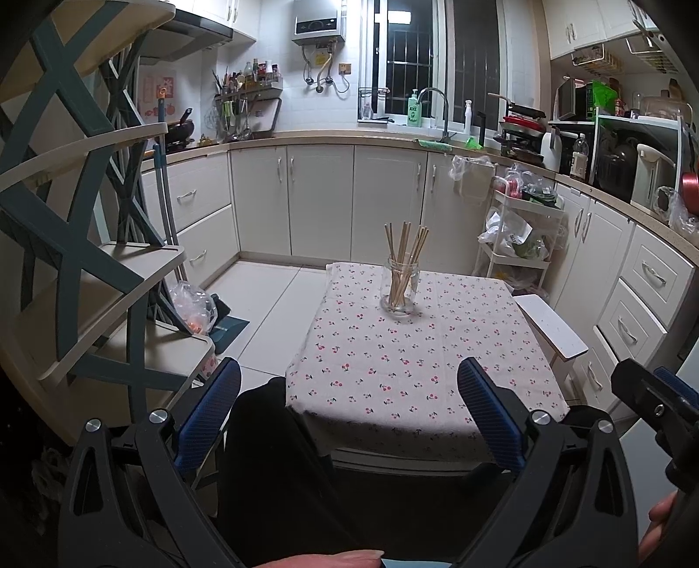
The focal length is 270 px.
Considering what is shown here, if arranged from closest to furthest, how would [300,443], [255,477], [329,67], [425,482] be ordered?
[255,477], [300,443], [425,482], [329,67]

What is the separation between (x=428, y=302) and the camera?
64.2 centimetres

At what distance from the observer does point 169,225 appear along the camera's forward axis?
75.6 centimetres

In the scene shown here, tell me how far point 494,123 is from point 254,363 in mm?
2142

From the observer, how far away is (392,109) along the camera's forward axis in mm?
1625

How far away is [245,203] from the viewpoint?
1.509 meters

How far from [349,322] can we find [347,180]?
99.3 cm

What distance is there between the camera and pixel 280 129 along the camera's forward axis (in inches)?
67.37

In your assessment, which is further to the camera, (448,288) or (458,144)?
(458,144)

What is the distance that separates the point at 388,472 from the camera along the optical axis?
627 mm

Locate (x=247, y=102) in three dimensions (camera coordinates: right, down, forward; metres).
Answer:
(-0.714, -1.304, 1.504)

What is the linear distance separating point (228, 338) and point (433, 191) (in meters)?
1.204

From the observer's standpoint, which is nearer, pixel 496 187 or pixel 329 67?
pixel 496 187

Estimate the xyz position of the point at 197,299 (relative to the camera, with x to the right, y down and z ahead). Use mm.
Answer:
(-450, 44, 716)

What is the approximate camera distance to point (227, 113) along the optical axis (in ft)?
5.013

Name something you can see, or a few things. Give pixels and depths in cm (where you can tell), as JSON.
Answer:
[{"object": "white stool", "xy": [551, 326], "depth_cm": 79.9}, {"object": "clear glass jar", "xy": [401, 289]}, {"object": "cherry-print cloth", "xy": [420, 363], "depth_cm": 47.3}]

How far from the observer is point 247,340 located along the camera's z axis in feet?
3.636

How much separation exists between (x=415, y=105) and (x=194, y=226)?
5.179 feet
